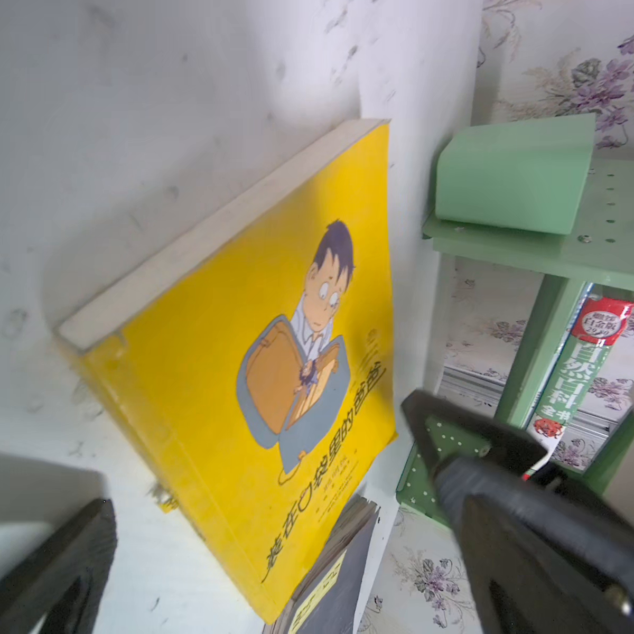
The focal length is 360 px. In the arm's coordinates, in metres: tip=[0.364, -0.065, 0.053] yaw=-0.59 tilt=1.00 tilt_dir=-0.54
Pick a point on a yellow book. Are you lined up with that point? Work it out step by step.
Yellow book: pixel (232, 348)
Spot straight below the gripper: (213, 465)
Offset right in the picture ≈ 0.012 m
Offset up in the picture ≈ 0.033 m
Picture right, in the arm's axes = (cos(yaw), sin(yaw)) = (cos(-0.59), sin(-0.59)) = (0.831, -0.556)
Picture up, in the arm's axes = (-sin(yaw), cos(yaw)) = (0.556, 0.831)
Move = offset right * picture right + offset up * picture up = 0.012 * (0.831, -0.556) + 0.033 * (0.556, 0.831) = (0.028, 0.021) m
New position = tip + move = (0.364, -0.065) + (0.028, 0.021) = (0.392, -0.044) m
Distance to move = sqrt(0.028^2 + 0.021^2) = 0.035 m
Lined up (within 0.02 m)? 0.035 >= 0.02, so no
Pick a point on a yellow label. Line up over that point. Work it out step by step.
Yellow label: pixel (309, 604)
Spot straight below the gripper: (213, 465)
Offset right in the picture ≈ 0.083 m
Offset up in the picture ≈ -0.208 m
Picture right, in the arm's axes = (cos(yaw), sin(yaw)) = (cos(-0.59), sin(-0.59)) = (0.831, -0.556)
Picture up, in the arm's axes = (-sin(yaw), cos(yaw)) = (0.556, 0.831)
Move = offset right * picture right + offset up * picture up = 0.083 * (0.831, -0.556) + (-0.208) * (0.556, 0.831) = (-0.047, -0.219) m
New position = tip + move = (0.364, -0.065) + (-0.047, -0.219) = (0.317, -0.284) m
Distance to move = sqrt((-0.047)^2 + (-0.219)^2) = 0.224 m
Lined up already (within 0.02 m)? 0.224 >= 0.02, so no
